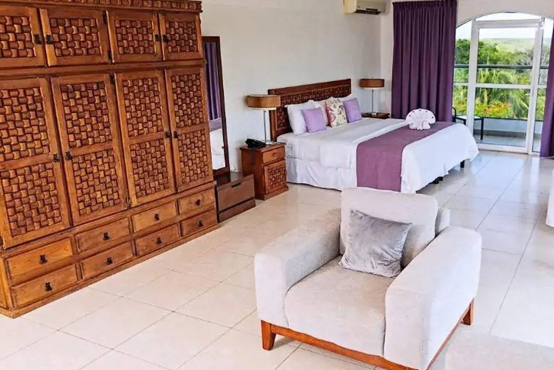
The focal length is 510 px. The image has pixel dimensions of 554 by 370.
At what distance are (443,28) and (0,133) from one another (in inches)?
249

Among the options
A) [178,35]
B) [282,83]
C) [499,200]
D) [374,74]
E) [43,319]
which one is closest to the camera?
[43,319]

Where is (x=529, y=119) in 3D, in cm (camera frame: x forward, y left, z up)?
(730, -386, 100)

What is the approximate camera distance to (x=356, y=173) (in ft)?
18.7

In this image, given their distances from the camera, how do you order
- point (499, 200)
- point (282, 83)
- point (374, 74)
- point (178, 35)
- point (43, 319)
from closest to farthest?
point (43, 319) → point (178, 35) → point (499, 200) → point (282, 83) → point (374, 74)

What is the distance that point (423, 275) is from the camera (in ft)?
7.62

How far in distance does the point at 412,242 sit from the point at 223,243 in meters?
2.14

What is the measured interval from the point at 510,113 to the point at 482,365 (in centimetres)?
688

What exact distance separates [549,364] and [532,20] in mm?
6755

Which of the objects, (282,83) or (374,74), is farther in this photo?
(374,74)

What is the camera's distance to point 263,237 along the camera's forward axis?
460 centimetres

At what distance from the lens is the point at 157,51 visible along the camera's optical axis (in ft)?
13.7

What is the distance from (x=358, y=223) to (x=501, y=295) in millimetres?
1243

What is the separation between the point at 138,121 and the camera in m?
4.11

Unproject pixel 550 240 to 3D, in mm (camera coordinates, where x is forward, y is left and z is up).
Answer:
(4060, -2345, -474)

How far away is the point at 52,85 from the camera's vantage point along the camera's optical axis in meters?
3.56

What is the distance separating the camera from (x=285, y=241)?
2.86 meters

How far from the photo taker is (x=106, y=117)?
389 centimetres

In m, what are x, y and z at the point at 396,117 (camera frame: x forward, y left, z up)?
(8.22, -2.00, 1.12)

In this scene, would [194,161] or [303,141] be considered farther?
[303,141]

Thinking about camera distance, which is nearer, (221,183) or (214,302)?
(214,302)

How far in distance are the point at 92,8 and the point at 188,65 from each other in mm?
920

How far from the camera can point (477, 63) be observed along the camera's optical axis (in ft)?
25.2
